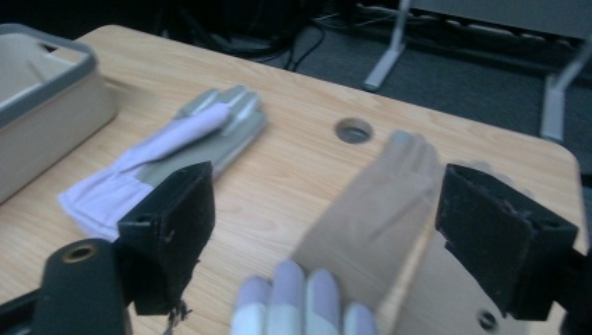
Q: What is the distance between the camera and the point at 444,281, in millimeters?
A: 254 millimeters
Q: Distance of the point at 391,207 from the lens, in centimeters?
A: 29.9 centimeters
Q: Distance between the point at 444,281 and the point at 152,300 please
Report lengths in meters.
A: 0.252 meters
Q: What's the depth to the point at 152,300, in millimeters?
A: 68 millimeters
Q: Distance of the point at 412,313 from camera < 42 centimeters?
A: yes
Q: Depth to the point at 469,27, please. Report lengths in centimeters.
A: 176.8 centimeters
